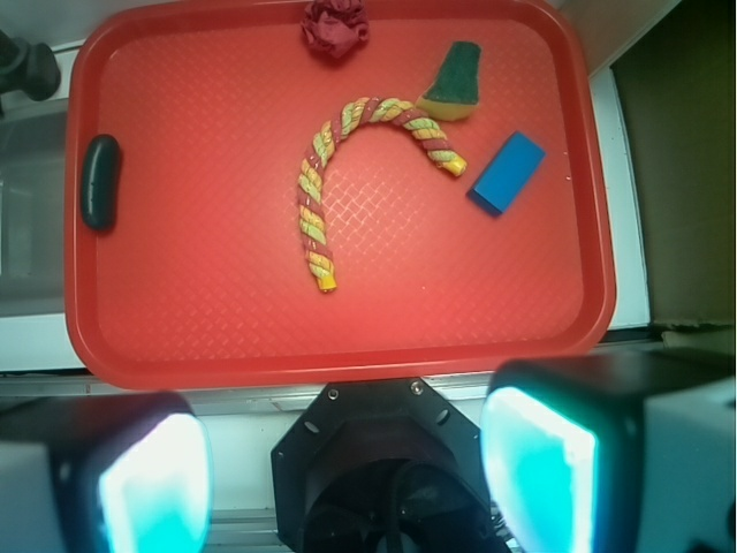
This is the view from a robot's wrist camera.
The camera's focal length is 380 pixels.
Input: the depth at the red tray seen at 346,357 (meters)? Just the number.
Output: 0.279
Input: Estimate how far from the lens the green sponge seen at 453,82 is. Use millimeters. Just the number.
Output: 271
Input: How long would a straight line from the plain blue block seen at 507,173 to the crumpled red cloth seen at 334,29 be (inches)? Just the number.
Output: 6.5
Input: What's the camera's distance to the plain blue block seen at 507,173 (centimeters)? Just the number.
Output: 28.1
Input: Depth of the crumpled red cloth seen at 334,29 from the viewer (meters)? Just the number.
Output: 0.268
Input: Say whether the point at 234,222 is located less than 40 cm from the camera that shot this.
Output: yes
